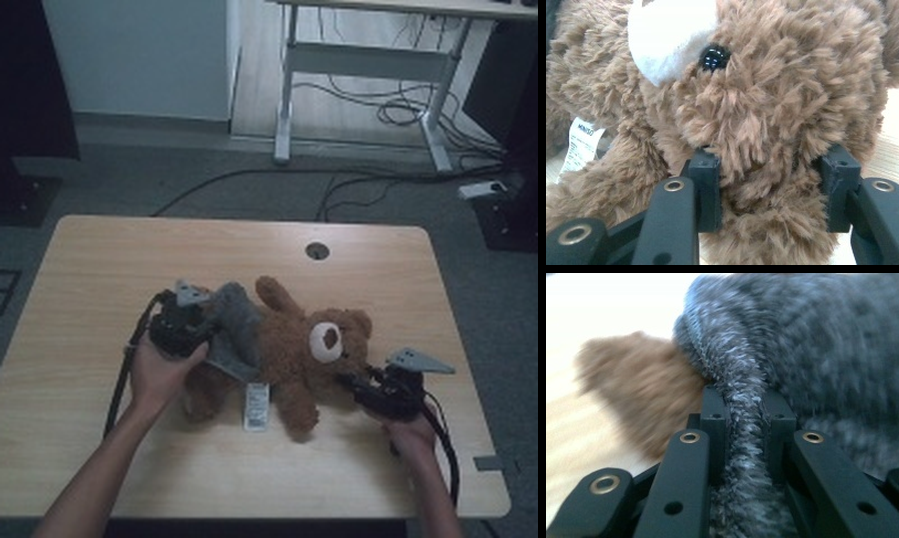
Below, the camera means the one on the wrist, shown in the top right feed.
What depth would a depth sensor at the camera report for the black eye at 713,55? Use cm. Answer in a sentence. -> Measured from the camera, the black eye at 713,55 is 7.7 cm away.
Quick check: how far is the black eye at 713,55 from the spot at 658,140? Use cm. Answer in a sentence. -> A straight line from the black eye at 713,55 to the spot at 658,140 would be 3.8 cm long.
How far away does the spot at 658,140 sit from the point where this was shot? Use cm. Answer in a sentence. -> The spot at 658,140 has a depth from the camera of 9.3 cm.
